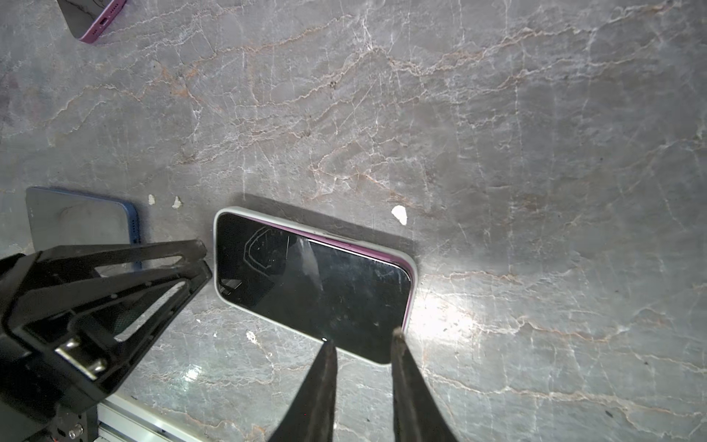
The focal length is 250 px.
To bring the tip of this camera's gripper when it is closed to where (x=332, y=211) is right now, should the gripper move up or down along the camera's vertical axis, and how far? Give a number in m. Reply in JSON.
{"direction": "up", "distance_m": 0.051}

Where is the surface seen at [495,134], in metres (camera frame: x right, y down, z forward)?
(0.074, -0.041, 0.140)

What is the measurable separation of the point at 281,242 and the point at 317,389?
0.118 meters

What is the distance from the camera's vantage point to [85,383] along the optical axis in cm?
13.4

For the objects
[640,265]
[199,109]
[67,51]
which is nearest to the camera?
[640,265]

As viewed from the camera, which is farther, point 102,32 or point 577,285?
point 102,32

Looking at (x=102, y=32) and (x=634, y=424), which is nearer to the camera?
(x=634, y=424)

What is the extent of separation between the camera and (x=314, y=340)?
180 mm

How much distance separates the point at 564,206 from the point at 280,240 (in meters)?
0.172

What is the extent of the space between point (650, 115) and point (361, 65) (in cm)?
15.1

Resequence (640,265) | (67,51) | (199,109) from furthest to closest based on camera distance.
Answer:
(67,51)
(199,109)
(640,265)

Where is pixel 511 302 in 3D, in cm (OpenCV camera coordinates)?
(8.8, 5.1, 14.8)

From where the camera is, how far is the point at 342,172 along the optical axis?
0.168 meters

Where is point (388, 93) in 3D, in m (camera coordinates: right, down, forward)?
(0.016, -0.068, 0.154)

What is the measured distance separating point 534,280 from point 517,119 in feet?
0.280

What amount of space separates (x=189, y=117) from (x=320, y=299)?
0.169m

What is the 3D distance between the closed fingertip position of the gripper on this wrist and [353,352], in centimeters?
8.6

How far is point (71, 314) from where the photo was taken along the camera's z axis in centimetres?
12.5

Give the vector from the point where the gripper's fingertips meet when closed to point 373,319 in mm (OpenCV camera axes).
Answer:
(8, 15, 68)

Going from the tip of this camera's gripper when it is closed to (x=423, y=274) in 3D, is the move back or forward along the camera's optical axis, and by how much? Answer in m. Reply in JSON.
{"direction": "forward", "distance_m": 0.067}

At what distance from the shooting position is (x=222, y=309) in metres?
0.212

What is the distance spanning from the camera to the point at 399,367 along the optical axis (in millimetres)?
77

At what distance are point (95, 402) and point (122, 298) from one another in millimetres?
55

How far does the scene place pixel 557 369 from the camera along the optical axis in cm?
14.5

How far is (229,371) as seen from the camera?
21.8cm

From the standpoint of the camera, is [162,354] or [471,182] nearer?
[471,182]

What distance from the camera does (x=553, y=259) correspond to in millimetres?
139
